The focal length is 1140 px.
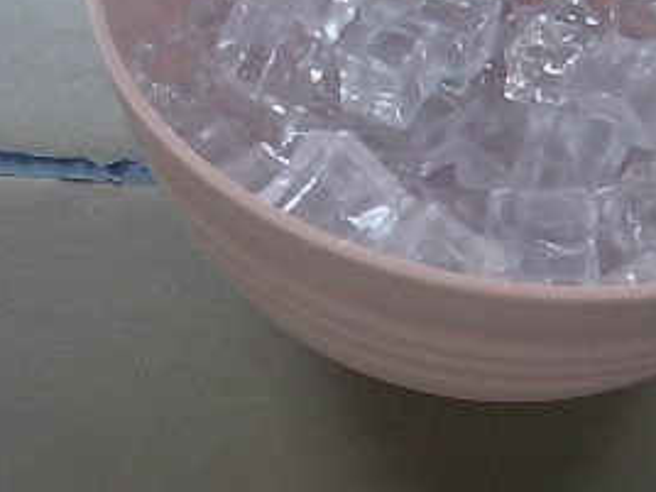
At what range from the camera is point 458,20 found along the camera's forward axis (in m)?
0.31

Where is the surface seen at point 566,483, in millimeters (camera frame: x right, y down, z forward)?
(62, 61, 291)

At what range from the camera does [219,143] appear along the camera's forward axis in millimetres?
272

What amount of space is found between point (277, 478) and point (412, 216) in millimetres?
88

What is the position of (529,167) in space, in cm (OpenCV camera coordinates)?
(4.9, -1.9, 28.1)

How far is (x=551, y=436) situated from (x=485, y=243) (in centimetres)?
8.3

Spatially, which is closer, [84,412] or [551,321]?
[551,321]

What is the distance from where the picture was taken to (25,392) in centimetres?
30.0

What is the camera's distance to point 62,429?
0.29 metres

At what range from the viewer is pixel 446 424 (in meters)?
0.30

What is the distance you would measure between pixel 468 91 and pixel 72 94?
0.14m

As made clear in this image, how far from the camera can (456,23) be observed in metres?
0.31

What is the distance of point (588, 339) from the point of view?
8.76 inches

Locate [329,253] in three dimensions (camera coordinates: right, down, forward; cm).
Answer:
(0.0, 0.1, 21.4)

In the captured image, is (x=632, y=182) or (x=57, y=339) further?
(x=57, y=339)

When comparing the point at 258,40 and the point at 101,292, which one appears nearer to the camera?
the point at 258,40

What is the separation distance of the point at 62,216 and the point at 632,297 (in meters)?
0.19

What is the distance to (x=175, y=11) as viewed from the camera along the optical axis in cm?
29.7

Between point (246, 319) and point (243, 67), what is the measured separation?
72mm

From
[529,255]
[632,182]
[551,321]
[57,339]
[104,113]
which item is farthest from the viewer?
[104,113]

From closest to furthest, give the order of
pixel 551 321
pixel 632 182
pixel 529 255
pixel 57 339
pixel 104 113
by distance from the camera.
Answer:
pixel 551 321
pixel 529 255
pixel 632 182
pixel 57 339
pixel 104 113

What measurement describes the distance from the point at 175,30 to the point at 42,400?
0.10 metres

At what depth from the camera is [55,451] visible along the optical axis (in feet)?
0.95
